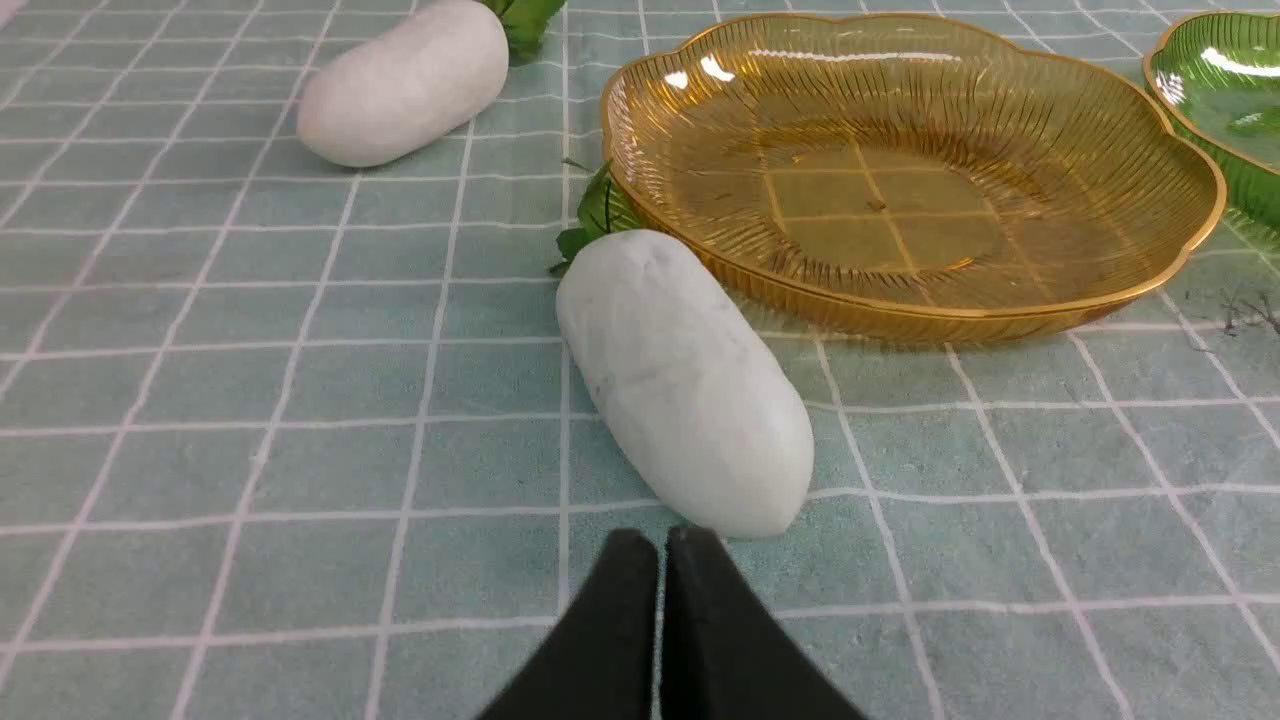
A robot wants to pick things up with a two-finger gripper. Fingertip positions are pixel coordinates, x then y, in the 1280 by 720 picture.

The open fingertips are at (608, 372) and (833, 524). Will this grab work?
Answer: No

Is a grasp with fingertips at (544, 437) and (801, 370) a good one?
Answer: Yes

